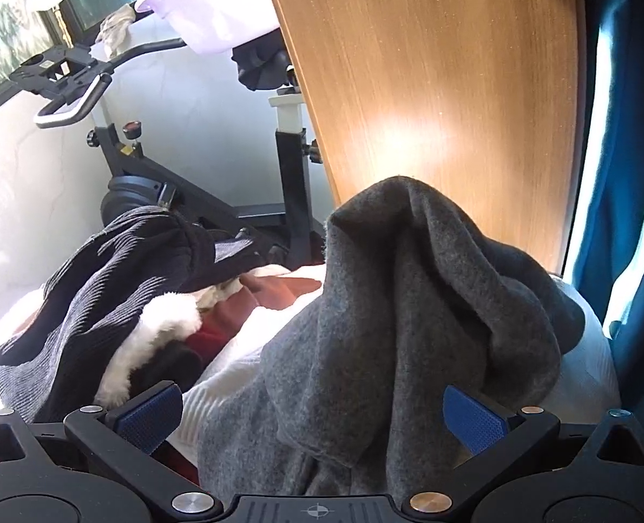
Input: what depth is the exercise bike at [185, 191] at
Output: 102.8 centimetres.
Input: Compute the norm of the vector from the spot at pixel [122, 486] to the wooden panel at [441, 46].
Output: 41.0 centimetres.
Input: Camera distance of the spot at pixel [95, 466]?
Output: 6.6 centimetres.
